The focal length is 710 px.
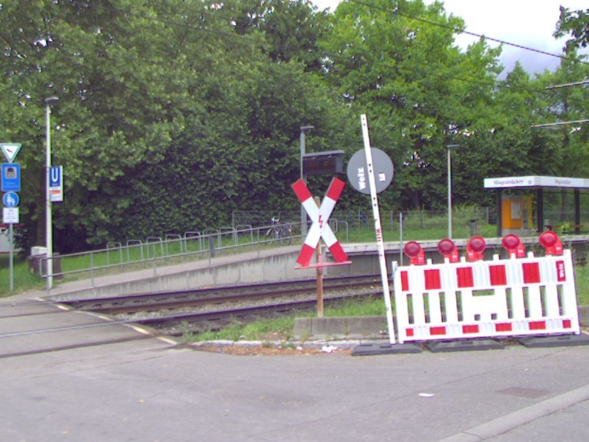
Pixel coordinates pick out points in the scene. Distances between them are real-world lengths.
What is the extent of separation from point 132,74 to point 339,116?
1182 cm

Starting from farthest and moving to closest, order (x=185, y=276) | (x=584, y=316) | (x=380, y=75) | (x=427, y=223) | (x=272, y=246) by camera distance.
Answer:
(x=380, y=75) > (x=427, y=223) > (x=272, y=246) > (x=185, y=276) > (x=584, y=316)

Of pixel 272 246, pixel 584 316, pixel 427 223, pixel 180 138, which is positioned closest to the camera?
pixel 584 316

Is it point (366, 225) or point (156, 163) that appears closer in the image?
point (156, 163)

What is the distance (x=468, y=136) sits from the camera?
4436 cm

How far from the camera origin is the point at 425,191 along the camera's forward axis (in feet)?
146

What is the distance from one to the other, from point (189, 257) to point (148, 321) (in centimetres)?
1041

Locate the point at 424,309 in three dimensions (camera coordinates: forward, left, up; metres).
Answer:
(10.17, -1.79, -1.19)

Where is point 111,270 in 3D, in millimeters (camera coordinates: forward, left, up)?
(21402, 5704, -1467)

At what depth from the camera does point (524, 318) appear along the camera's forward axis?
9.09 m

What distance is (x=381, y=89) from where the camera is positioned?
143 feet

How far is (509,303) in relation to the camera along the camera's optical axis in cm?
1012

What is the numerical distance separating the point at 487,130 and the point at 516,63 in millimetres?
9111

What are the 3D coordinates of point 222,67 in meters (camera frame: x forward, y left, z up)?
(32.31, 3.39, 6.83)

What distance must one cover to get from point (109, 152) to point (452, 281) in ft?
66.6

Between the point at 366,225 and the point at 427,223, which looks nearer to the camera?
the point at 366,225

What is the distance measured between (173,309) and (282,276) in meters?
7.62

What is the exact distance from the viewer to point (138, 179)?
2712cm

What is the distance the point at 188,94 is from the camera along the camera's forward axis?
3036 centimetres

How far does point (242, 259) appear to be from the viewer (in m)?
21.7

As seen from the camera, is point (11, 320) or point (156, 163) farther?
point (156, 163)

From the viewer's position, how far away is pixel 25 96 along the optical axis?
1041 inches

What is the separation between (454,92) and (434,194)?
617cm
